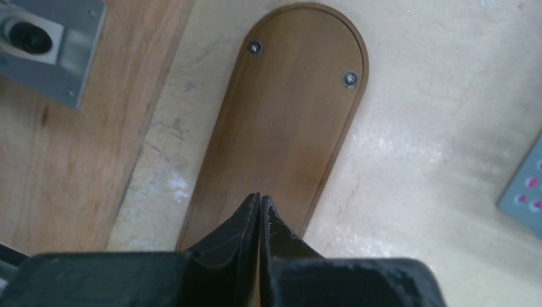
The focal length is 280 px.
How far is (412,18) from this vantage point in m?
0.22

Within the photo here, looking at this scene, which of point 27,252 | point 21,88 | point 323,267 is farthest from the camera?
point 27,252

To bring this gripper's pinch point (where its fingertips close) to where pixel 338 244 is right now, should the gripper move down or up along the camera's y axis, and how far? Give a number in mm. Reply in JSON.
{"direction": "down", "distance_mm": 57}

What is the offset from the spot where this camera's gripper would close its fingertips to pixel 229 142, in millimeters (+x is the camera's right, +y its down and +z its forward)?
(-30, -34, 79)

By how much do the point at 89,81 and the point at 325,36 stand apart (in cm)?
21.6

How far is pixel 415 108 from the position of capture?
227 mm

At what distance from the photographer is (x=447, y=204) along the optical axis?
23.3cm

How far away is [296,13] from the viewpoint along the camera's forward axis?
20.6 centimetres

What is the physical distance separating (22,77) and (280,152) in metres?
0.26

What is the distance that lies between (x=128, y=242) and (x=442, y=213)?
0.993 ft

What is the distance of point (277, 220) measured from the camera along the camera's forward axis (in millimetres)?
104

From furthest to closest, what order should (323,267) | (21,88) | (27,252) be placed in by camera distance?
(27,252)
(21,88)
(323,267)

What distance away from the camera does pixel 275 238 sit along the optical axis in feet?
0.28

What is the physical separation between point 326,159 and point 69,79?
9.59 inches

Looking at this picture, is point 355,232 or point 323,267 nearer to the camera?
point 323,267

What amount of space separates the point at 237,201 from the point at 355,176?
0.344 ft

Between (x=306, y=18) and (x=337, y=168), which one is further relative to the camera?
(x=337, y=168)

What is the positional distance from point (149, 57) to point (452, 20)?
25.2 centimetres

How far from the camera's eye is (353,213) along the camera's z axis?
24.6 centimetres

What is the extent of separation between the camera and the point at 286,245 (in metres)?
0.08

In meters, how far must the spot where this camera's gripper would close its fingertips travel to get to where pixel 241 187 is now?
0.09

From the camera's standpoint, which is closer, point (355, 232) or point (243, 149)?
point (243, 149)

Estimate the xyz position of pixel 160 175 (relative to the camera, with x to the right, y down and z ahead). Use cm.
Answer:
(-11.2, 2.0, 26.9)

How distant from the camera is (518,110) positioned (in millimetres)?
216

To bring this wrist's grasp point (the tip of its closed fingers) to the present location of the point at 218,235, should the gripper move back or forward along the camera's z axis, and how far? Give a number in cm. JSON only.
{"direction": "back", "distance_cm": 5.9}

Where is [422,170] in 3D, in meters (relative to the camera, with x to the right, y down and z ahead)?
(0.126, 0.013, 0.233)

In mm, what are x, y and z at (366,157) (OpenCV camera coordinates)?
(79, 2, 238)
